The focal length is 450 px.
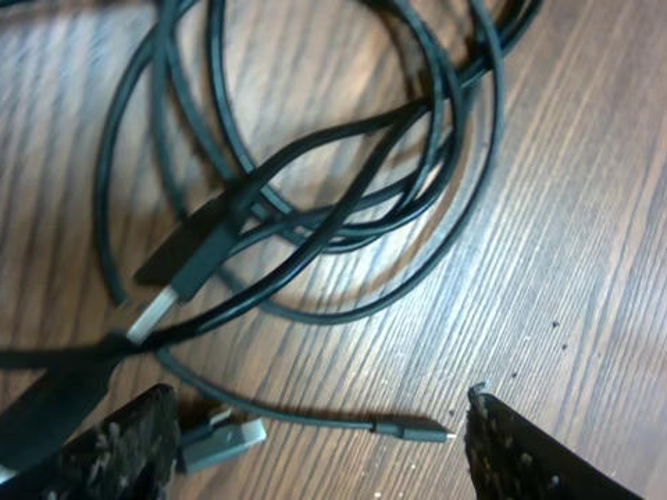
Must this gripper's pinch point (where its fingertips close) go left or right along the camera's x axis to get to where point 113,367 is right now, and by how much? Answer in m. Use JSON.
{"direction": "left", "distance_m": 0.067}

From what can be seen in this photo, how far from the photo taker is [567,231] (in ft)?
0.69

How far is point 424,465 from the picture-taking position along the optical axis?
0.20m

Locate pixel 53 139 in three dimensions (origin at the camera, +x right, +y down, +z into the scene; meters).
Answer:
(-0.077, -0.031, 0.123)

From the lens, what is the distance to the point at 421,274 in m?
0.18

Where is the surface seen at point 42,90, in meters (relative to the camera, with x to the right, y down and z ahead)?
(-0.078, -0.043, 0.120)

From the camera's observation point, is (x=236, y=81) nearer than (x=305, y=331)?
Yes

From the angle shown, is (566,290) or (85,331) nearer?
(85,331)

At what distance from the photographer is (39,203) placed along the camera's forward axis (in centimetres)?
12.5

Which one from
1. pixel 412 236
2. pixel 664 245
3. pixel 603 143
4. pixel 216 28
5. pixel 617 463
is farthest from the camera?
pixel 617 463

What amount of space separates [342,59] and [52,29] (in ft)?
0.28

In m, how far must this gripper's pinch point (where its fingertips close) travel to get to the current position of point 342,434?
0.10

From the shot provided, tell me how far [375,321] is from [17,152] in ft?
0.42

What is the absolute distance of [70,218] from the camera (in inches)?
5.05

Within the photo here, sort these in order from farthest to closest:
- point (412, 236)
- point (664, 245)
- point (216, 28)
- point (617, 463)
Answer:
point (617, 463), point (664, 245), point (412, 236), point (216, 28)

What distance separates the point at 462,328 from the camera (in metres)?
0.20

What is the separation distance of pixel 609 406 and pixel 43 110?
29.4 cm

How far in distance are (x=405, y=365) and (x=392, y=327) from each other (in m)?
0.02

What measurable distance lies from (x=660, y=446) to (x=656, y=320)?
9.0cm

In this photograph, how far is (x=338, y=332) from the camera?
172 millimetres

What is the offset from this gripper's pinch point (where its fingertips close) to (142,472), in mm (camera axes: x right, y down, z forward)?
(-32, 6, -15)

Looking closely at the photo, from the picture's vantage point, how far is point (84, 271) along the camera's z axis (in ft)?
0.43

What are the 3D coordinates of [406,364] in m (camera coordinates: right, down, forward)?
(0.030, 0.048, 0.188)

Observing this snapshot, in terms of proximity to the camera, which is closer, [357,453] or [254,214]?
[254,214]

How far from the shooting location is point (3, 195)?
12.1 cm

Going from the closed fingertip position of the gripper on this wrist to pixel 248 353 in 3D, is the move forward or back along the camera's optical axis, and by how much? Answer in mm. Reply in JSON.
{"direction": "forward", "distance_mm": 64}

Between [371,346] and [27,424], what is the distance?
11.5cm
